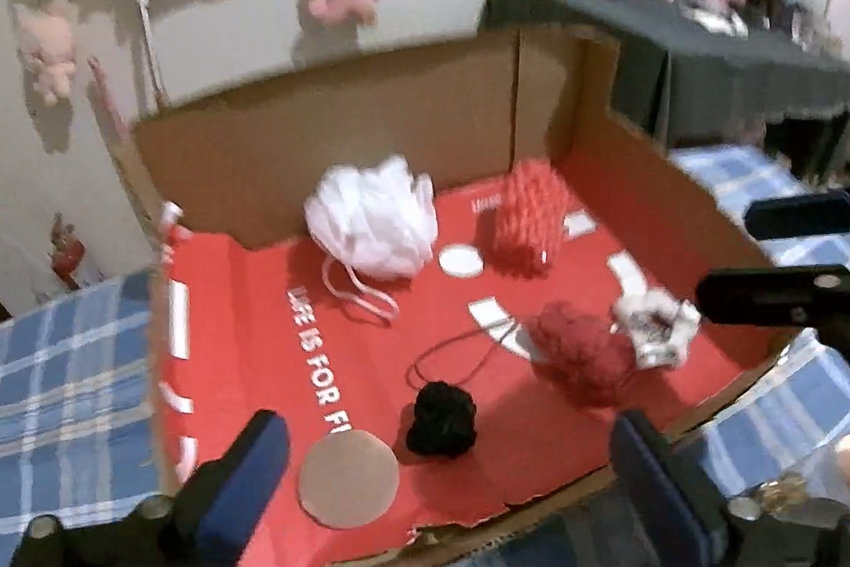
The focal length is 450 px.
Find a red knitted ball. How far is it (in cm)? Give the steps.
Location: (593, 358)
Edge pixels: (561, 375), (601, 318)
Size in the image = √((601 - 561)² + (375 - 318)²) = 70 px
True size ≈ 4.0 cm
Depth = focal length × true size / size in the image = 450 × 4.0 / 70 = 25.7 cm
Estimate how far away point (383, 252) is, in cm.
27.8
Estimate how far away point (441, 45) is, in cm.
28.1
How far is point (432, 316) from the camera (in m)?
0.29
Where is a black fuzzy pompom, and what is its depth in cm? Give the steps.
Location: (445, 411)
Edge pixels: (437, 455), (453, 385)
Size in the image = √((453 - 437)² + (455 - 385)²) = 72 px
True size ≈ 3.6 cm
Depth = focal length × true size / size in the image = 450 × 3.6 / 72 = 22.5 cm
